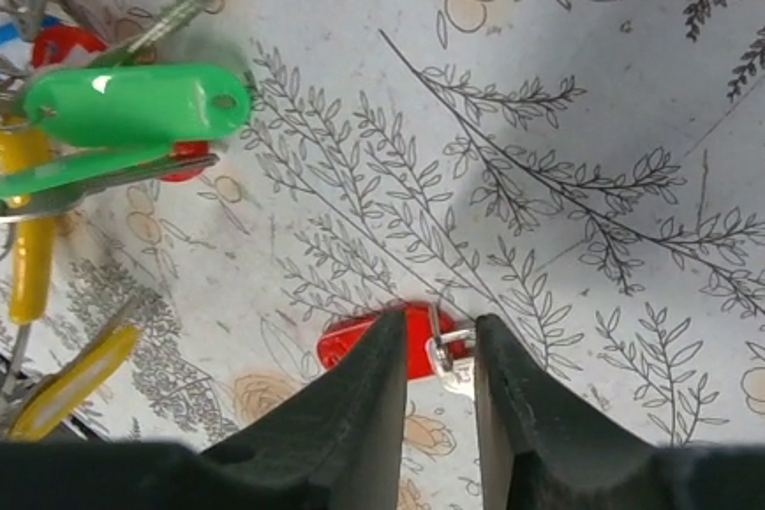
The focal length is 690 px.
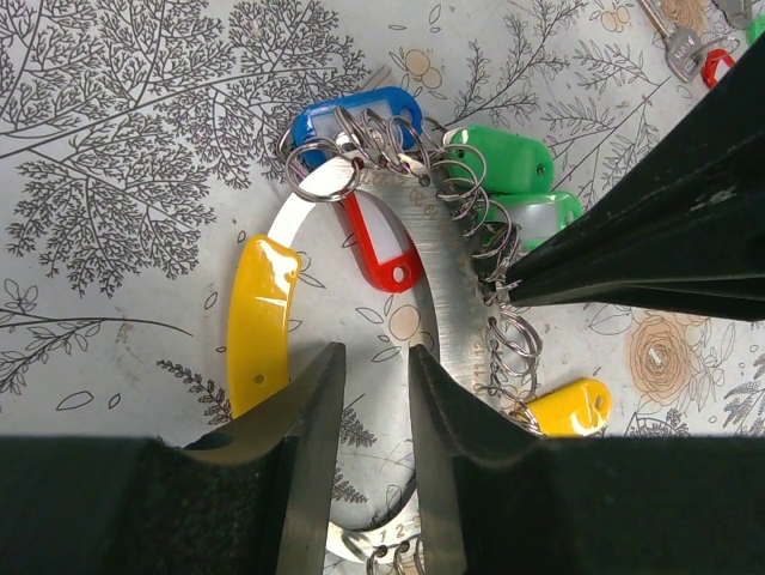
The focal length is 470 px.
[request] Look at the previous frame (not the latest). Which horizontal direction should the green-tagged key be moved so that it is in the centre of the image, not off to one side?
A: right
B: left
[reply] A
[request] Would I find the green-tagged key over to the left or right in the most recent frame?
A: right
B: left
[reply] A
